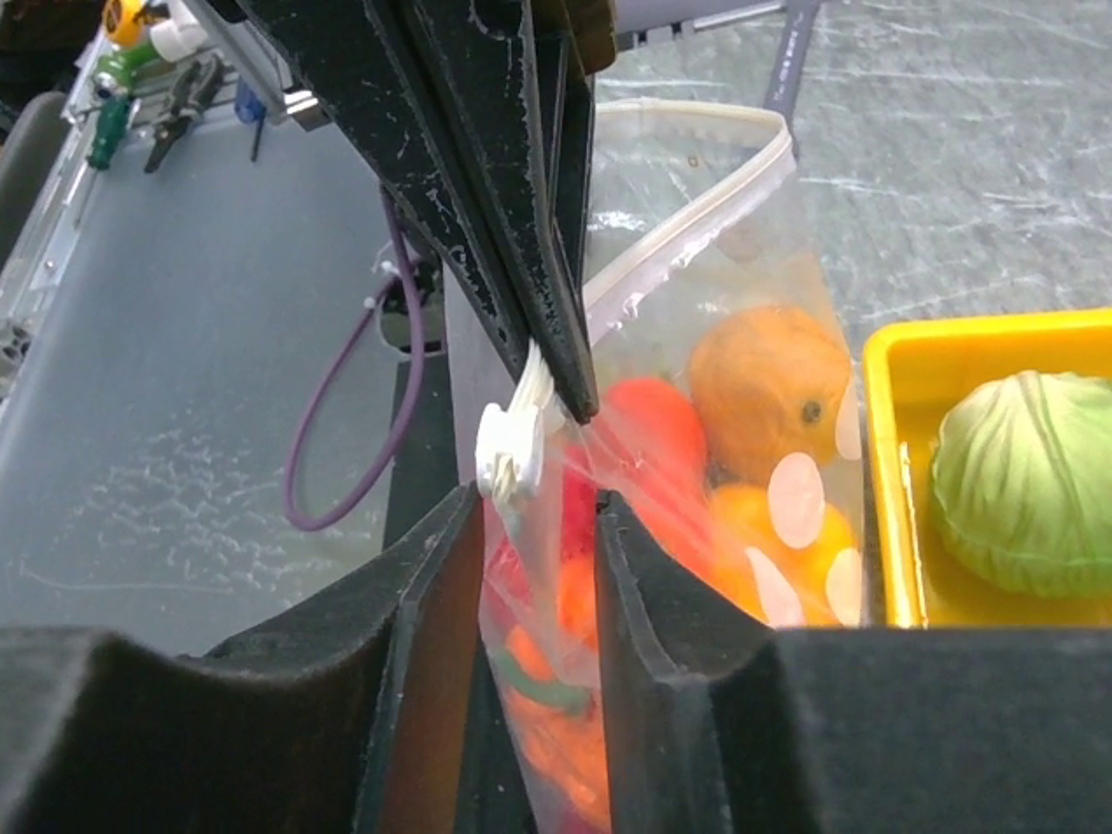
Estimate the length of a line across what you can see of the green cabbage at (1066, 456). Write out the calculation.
Physical size ≈ 9.2 cm
Edge pixels: (1060, 597), (1070, 373)
Size in pixels = sqrt((1070 - 1060)^2 + (597 - 373)^2) = 224 px
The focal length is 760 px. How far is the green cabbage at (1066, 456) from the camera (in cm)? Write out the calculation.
Distance = focal length * physical size / size in pixels = 760 * 9.2 / 224 = 31.2 cm
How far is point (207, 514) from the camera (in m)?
0.516
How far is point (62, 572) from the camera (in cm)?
53.1
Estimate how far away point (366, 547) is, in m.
0.466
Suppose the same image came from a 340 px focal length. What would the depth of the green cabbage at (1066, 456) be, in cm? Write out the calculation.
Distance = focal length * physical size / size in pixels = 340 * 9.2 / 224 = 14.0 cm
